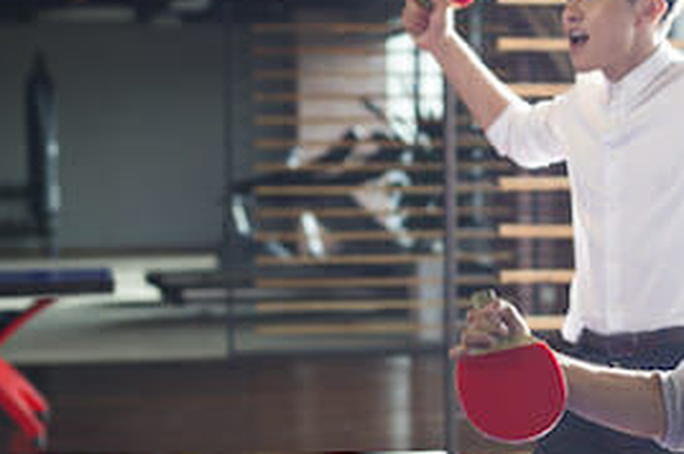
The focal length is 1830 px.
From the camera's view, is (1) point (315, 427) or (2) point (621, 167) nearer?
(2) point (621, 167)

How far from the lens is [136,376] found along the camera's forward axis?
1014cm

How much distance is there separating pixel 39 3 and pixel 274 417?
43.6 feet

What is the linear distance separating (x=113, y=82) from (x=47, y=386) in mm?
13882

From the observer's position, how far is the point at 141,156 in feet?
76.8

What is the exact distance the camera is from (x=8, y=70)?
2304 centimetres

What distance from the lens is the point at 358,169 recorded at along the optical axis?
1098 centimetres

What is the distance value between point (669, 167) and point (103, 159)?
2052 centimetres

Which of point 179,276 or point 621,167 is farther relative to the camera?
point 179,276

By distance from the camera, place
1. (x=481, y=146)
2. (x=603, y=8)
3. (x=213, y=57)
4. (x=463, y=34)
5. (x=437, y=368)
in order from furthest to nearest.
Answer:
1. (x=213, y=57)
2. (x=437, y=368)
3. (x=481, y=146)
4. (x=463, y=34)
5. (x=603, y=8)

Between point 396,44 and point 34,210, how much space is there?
20.4ft

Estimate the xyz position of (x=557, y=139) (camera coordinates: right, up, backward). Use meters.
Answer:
(0.40, 0.16, -3.40)

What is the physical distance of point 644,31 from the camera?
319 centimetres

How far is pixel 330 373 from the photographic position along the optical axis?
10291 mm

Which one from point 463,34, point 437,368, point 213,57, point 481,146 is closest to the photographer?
point 463,34

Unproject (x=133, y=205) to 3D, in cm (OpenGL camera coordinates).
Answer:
(-262, 27, -2339)

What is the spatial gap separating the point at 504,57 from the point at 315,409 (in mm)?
2368

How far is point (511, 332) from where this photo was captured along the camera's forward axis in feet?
6.90

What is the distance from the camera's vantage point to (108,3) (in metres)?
21.6

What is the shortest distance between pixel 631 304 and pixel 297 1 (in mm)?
16823

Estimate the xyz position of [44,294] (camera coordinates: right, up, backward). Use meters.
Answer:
(-1.34, -0.31, -8.40)

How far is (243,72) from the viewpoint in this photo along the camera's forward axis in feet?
72.1

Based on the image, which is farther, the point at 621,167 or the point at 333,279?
the point at 333,279
